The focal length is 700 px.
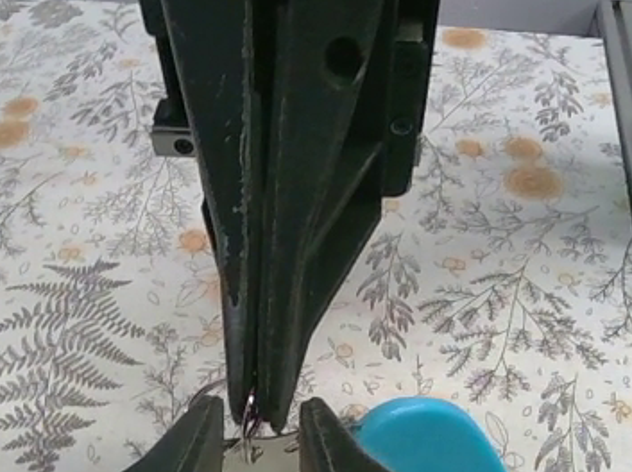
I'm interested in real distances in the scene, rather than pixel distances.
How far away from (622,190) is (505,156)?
3.27 inches

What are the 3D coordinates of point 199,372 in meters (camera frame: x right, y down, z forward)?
(-0.064, 0.075, 0.373)

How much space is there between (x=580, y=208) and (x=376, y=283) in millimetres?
159

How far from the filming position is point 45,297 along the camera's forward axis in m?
0.415

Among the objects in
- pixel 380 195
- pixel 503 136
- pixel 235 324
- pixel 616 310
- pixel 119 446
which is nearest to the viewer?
pixel 235 324

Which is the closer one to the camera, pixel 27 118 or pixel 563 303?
pixel 563 303

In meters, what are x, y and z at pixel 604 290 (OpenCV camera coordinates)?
(0.173, 0.033, 0.426)

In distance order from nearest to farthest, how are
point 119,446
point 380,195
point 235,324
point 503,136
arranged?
point 235,324 < point 380,195 < point 119,446 < point 503,136

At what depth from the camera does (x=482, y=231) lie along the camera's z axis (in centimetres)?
46.6

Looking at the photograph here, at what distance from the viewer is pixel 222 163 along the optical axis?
0.494 ft

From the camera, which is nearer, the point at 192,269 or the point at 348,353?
the point at 348,353

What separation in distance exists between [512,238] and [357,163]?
305mm

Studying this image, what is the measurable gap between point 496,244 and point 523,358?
0.095m

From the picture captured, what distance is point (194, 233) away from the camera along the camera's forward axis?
0.462 meters

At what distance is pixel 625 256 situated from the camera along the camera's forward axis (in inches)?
17.66

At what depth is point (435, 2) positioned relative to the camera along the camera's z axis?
17.8 cm

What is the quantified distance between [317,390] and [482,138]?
0.268 m

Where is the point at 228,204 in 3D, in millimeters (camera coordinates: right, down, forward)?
(-19, -6, 150)

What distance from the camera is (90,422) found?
1.139 feet

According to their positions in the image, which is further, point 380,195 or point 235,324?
point 380,195

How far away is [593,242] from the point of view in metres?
0.459

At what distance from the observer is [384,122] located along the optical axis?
18.1cm

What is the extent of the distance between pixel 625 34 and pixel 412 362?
17.61 inches
